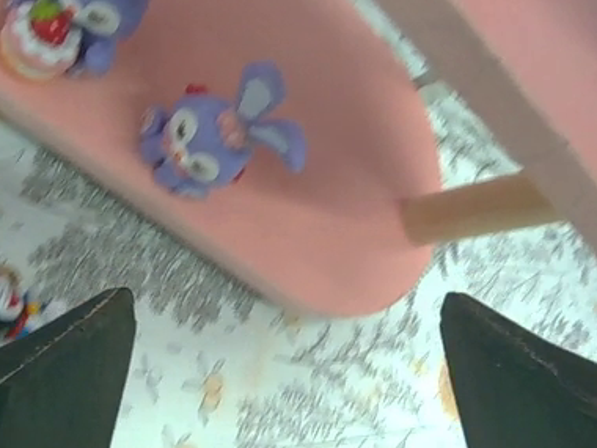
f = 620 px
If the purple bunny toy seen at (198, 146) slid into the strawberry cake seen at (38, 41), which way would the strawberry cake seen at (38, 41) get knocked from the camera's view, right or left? left
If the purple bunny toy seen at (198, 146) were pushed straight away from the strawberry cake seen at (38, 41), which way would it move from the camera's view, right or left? right
